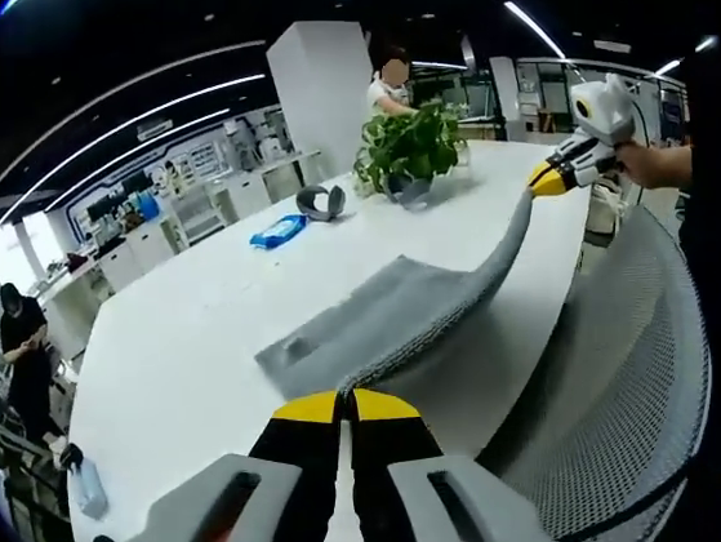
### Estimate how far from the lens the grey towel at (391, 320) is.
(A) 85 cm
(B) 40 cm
B

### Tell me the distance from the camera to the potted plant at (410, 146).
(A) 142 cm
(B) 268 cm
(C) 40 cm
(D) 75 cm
D

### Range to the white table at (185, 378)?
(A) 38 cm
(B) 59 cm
A

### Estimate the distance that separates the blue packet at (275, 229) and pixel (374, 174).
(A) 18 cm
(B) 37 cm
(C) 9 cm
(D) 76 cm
B

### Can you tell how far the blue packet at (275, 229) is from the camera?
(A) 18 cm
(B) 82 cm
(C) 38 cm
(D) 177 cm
B

